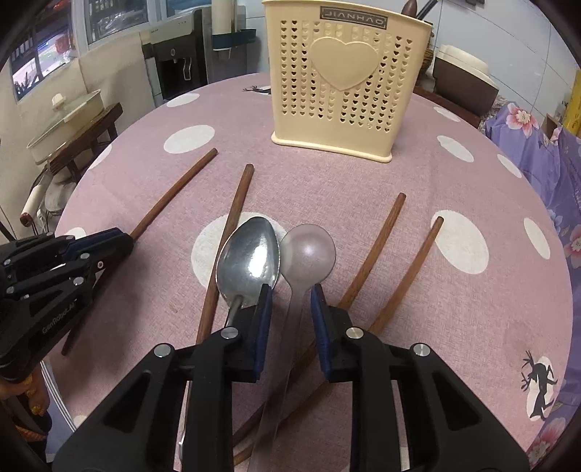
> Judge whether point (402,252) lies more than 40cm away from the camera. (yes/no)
No.
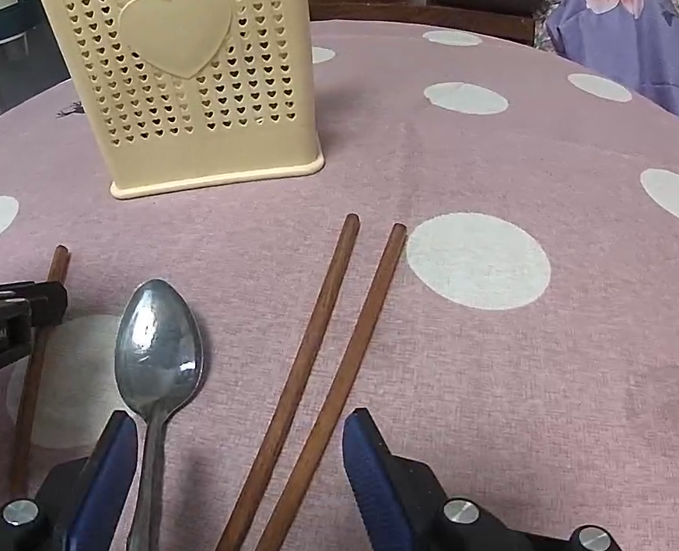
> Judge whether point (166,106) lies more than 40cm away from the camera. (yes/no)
No.
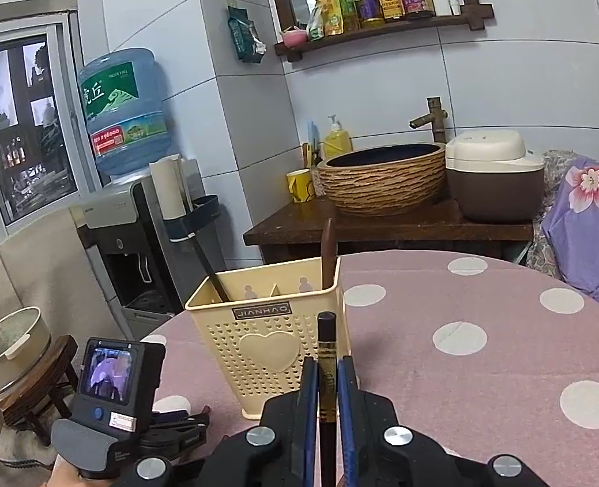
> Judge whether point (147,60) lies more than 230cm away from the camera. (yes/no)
No.
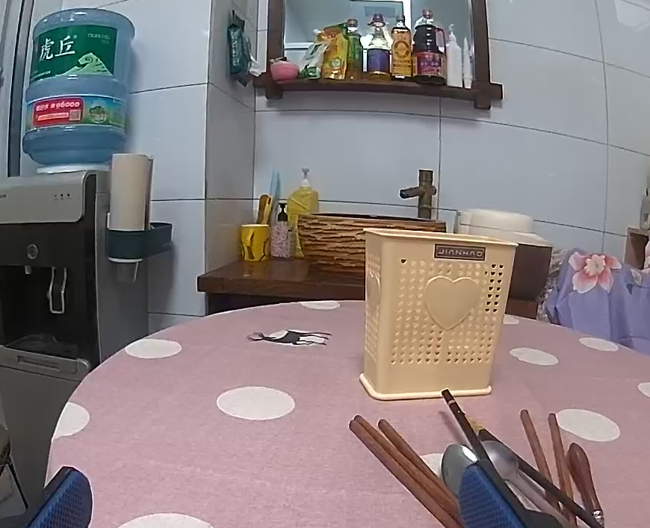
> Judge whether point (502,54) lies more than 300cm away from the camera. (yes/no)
No.
